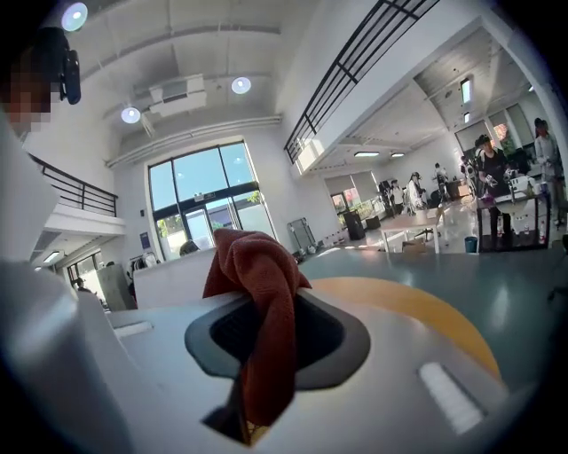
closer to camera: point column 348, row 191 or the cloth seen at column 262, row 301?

the cloth seen at column 262, row 301

